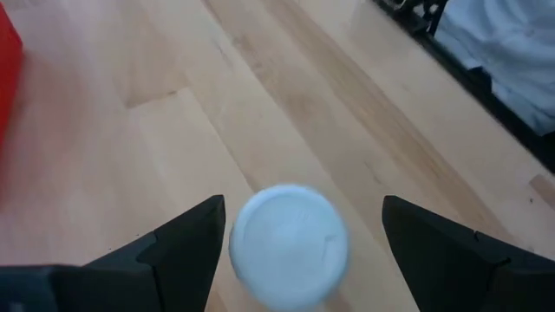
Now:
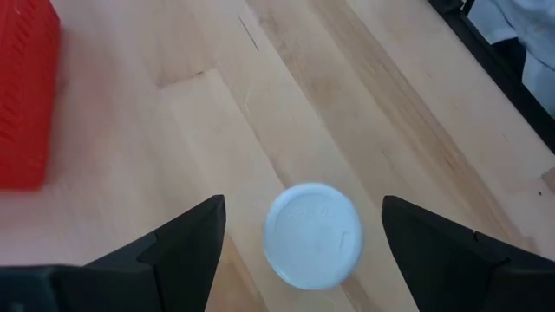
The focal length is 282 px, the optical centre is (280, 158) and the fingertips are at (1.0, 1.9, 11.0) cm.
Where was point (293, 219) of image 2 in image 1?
[269, 222]
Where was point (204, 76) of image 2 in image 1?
[176, 95]
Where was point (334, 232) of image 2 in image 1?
[316, 237]
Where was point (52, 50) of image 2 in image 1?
[10, 72]
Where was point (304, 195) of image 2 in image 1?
[279, 195]
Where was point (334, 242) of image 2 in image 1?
[317, 248]
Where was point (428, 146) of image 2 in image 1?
[411, 155]
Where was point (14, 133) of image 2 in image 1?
out of view
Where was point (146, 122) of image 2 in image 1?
[112, 142]
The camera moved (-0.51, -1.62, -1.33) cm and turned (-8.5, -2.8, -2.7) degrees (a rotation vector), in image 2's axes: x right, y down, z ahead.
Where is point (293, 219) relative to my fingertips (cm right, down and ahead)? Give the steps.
In image 1: (269, 222)
Lens distortion: small
Corrected for the turn = (269, 222) rotated by (8.5, 2.8, 2.7) degrees = (281, 179)
Shift in y = 179 - 219 = -40 px
Pixels from centre = 179 - 158 = 21 px
Depth = (focal length × move down - pixels from centre × move ahead) / shift = (282 × (-1.62) - 21 × (-1.33)) / (-40) = (-456.84 - (-27.93)) / (-40) = -428.91 / (-40) = 10.7 cm
Right of the camera = (x - centre x) × depth / focal length = (293 - 280) × 10.7 / 282 = 0.5 cm
Down from the camera = (y - centre y) × depth / focal length = (219 - 158) × 10.7 / 282 = 2.3 cm
Offset = (right, down, depth) - fingertips = (0.5, 2.3, 10.7) - (1.0, 1.9, 11.0) = (-0.5, 0.4, -0.3) cm
If I closed now, would that point be between the fingertips? yes
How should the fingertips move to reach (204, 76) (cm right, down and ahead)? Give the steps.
In image 1: (176, 95)
Lens distortion: small
Corrected for the turn = (176, 95) rotated by (8.5, 2.8, 2.7) degrees = (191, 46)
Shift in y = 46 - 76 = -30 px
Pixels from centre = 46 - 158 = -112 px
Depth = (focal length × move down - pixels from centre × move ahead) / shift = (282 × (-1.62) - (-112) × (-1.33)) / (-30) = (-456.84 - 148.96) / (-30) = -605.8 / (-30) = 20.2 cm
Right of the camera = (x - centre x) × depth / focal length = (204 - 280) × 20.2 / 282 = -5.4 cm
Down from the camera = (y - centre y) × depth / focal length = (76 - 158) × 20.2 / 282 = -5.9 cm
Offset = (right, down, depth) - fingertips = (-5.4, -5.9, 20.2) - (1.0, 1.9, 11.0) = (-6.4, -7.8, 9.2) cm
If I closed now, would that point be between the fingertips? no
